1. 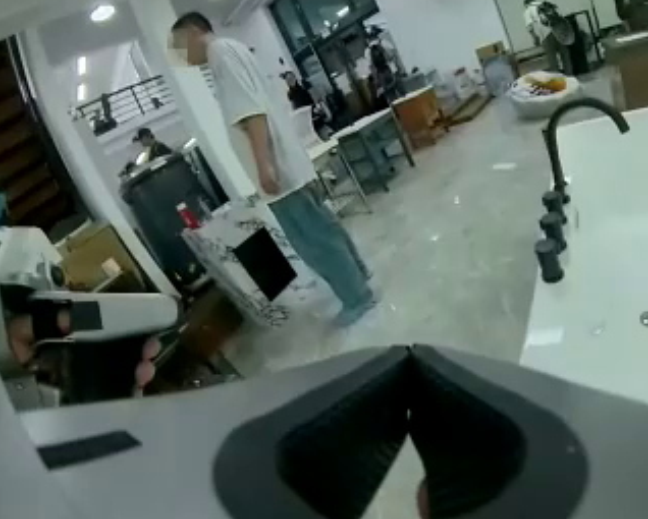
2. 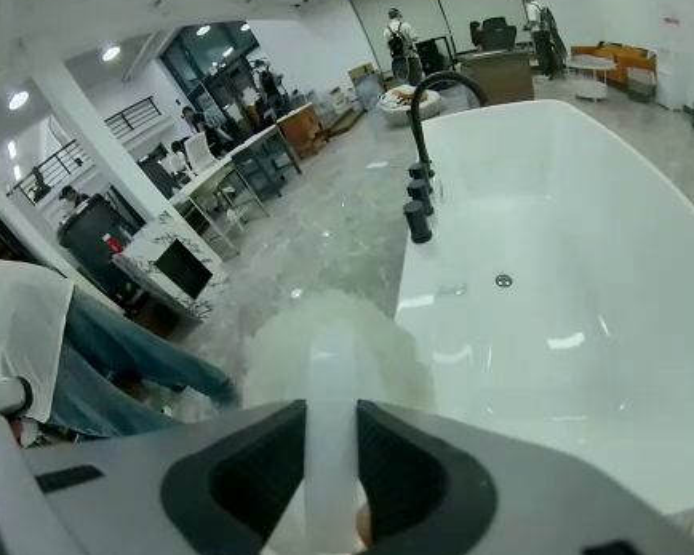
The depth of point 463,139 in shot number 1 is 3.3 m.
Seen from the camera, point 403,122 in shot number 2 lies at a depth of 3.0 m.
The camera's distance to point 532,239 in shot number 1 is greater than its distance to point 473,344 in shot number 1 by 0.2 m.
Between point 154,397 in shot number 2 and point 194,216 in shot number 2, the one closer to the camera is point 154,397 in shot number 2.
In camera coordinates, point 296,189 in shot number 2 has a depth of 2.9 m.
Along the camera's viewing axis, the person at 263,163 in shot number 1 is 1.3 m out.
